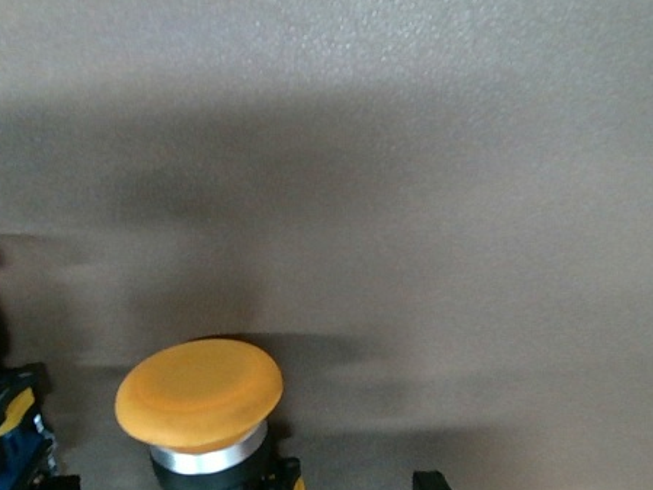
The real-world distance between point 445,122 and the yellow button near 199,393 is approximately 8.5 cm.
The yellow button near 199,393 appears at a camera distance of 12.8 cm.
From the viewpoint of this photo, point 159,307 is 14.4 cm away.
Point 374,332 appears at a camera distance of 14.9 cm.
